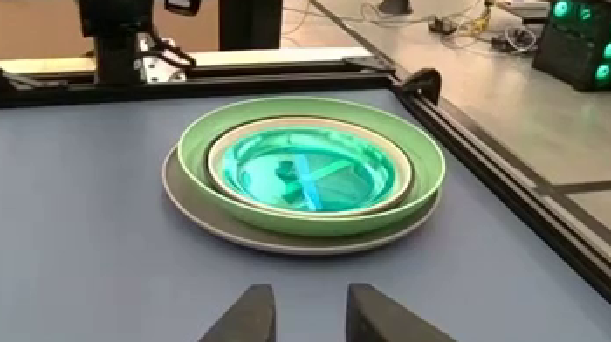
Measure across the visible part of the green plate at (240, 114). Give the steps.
True span ≈ 24.2 cm
Edges: (182, 167), (444, 167)
Apparent span = 444 - 182 = 262 px
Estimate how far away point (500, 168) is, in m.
0.58
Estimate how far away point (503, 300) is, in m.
0.42
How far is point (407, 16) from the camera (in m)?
4.72
